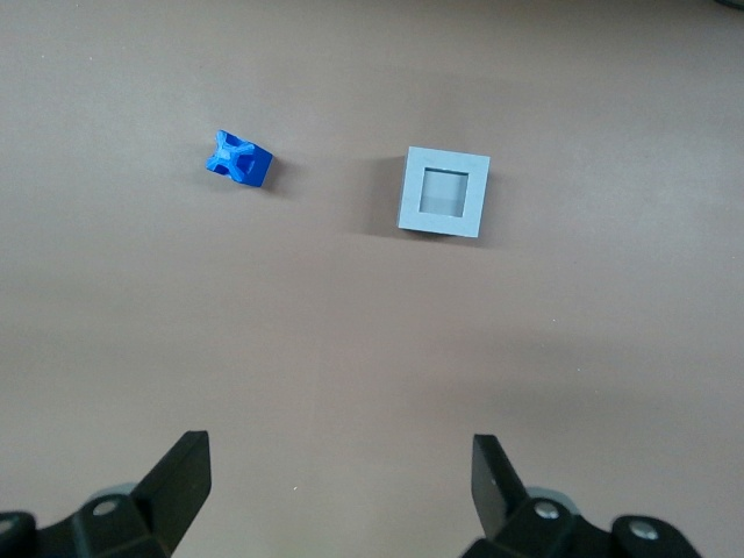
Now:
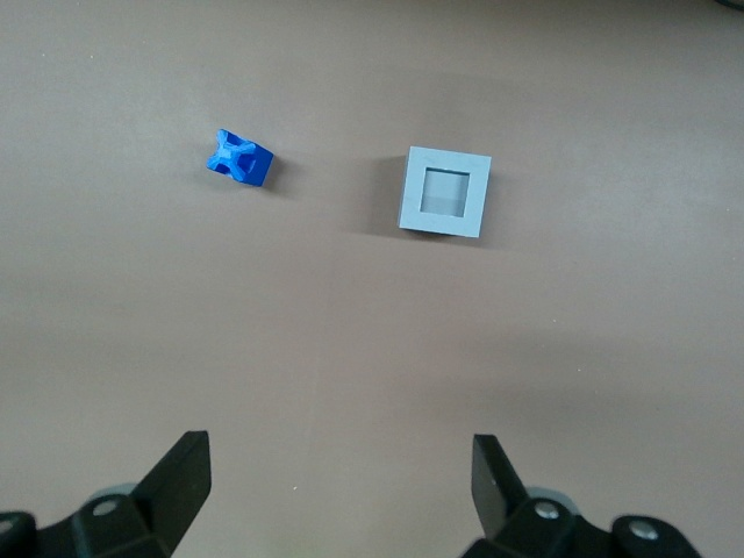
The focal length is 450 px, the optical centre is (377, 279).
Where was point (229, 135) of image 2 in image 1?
[228, 136]
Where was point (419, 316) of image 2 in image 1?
[418, 316]
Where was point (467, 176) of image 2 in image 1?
[466, 176]
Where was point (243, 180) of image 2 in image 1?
[242, 181]
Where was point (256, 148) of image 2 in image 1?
[255, 149]
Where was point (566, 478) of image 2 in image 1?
[566, 477]
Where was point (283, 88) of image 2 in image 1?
[281, 89]
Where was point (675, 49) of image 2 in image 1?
[674, 48]
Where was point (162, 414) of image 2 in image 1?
[162, 414]
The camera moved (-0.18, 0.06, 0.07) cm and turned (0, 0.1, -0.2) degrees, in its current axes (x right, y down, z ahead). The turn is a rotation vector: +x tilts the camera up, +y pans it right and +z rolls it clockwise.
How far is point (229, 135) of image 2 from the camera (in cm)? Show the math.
In image 1: (228, 136)
Lens distortion: small
Without the rotation = (228, 136) rotated by (0, -0.1, 0.2) degrees = (228, 135)
Shift in x = 228 - 229 = -1 px, too small to triangulate
Depth ≈ 48.4 cm
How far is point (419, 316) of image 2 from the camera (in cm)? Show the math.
In image 1: (418, 316)
Lens distortion: small
Without the rotation = (418, 316) rotated by (0, -0.1, 0.2) degrees = (417, 316)
Shift in x = 417 - 419 = -2 px, too small to triangulate
Depth ≈ 59.7 cm
